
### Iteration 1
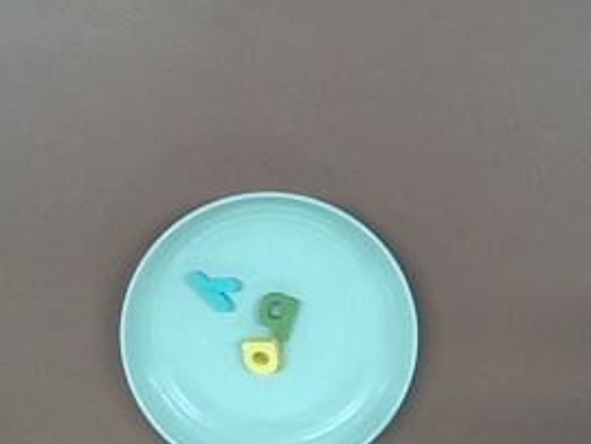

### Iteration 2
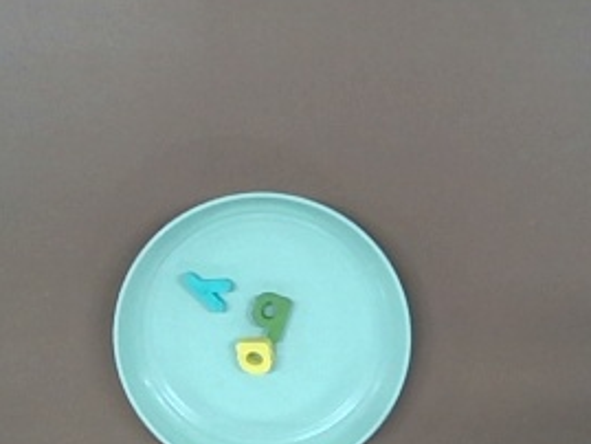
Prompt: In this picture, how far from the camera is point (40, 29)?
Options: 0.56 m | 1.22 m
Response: 0.56 m

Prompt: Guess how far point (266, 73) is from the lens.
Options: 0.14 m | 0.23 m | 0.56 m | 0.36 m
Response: 0.56 m

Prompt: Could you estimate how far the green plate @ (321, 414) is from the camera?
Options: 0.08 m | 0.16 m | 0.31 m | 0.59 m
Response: 0.59 m

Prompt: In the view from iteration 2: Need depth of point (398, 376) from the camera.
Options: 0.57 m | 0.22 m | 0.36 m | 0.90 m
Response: 0.57 m

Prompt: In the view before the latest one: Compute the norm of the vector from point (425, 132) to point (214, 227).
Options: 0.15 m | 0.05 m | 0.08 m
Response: 0.15 m

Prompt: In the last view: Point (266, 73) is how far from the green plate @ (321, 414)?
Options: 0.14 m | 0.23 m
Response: 0.23 m

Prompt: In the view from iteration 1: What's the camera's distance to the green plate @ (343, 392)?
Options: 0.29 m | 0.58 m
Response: 0.58 m

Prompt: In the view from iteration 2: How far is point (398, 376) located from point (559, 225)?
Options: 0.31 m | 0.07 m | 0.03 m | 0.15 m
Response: 0.15 m

